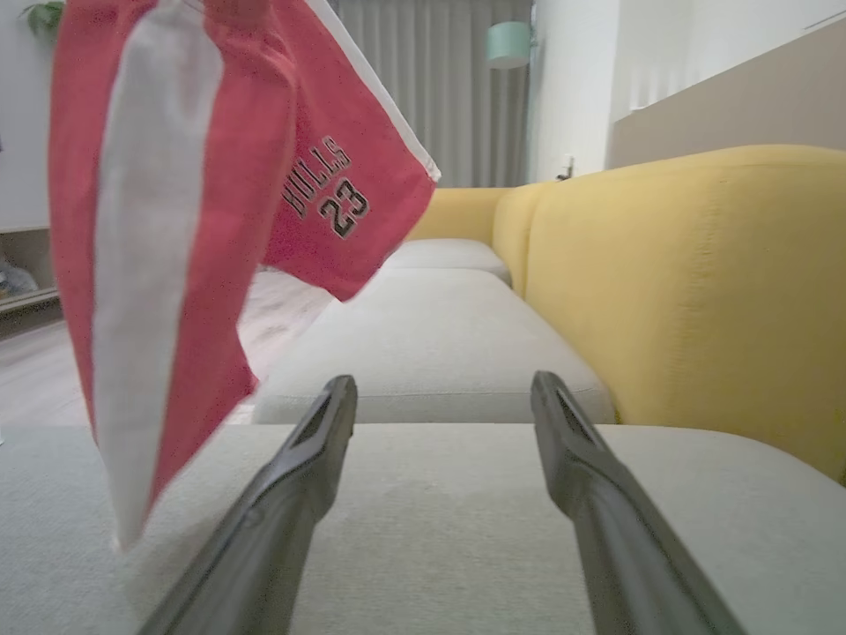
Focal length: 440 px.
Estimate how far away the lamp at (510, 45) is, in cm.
276.0
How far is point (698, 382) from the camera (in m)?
0.567
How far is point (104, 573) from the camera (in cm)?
26.4
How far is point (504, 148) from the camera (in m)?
3.359
